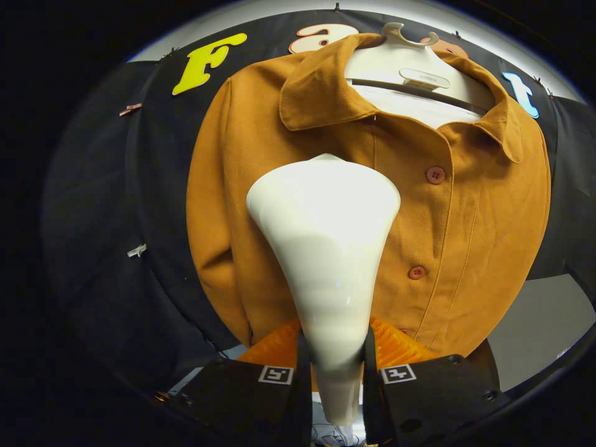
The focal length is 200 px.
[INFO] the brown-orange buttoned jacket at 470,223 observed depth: 5.0 inches
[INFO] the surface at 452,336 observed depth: 6.2 inches
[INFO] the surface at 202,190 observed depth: 7.4 inches
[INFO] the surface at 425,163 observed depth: 4.7 inches
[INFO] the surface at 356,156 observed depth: 5.2 inches
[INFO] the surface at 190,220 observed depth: 7.6 inches
